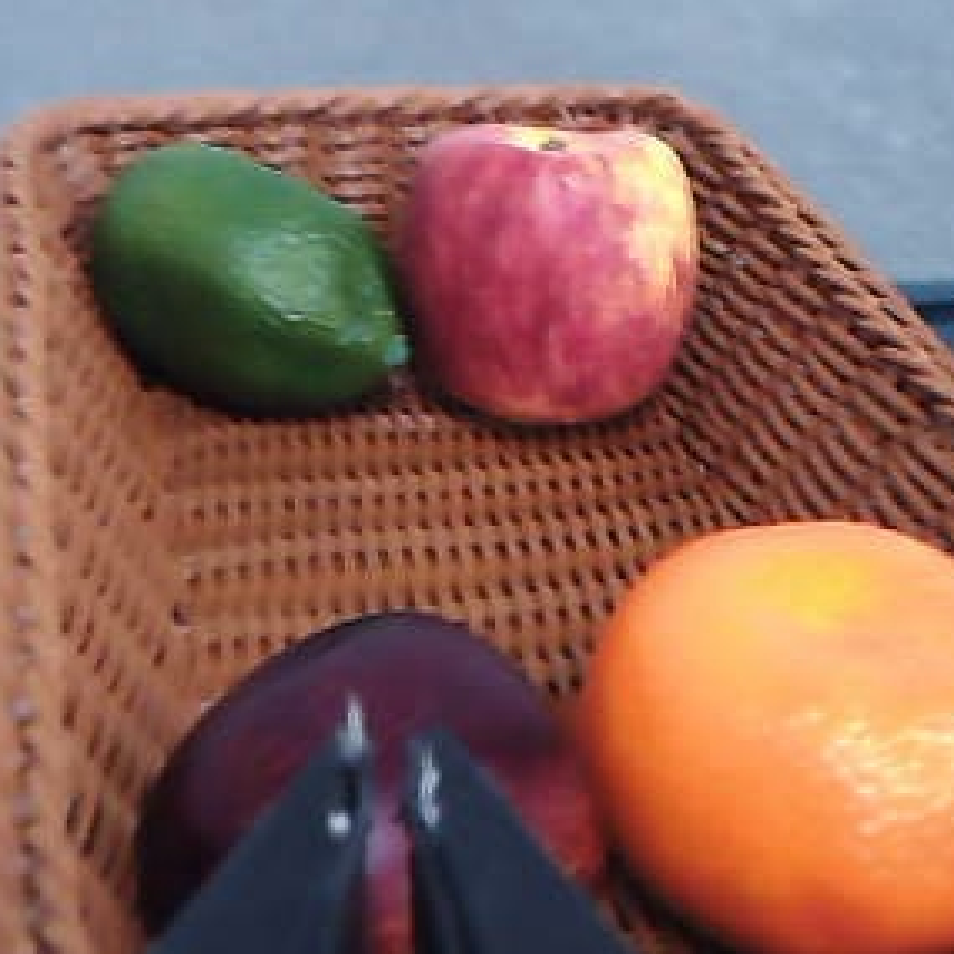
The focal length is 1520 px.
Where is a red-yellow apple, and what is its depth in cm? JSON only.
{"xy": [543, 235], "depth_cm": 33.4}
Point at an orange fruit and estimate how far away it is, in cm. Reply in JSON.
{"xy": [825, 721], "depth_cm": 21.9}
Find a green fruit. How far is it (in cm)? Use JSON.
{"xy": [239, 282], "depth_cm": 34.6}
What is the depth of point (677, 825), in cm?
22.7
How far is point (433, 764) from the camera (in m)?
0.12
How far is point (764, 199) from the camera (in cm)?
37.4
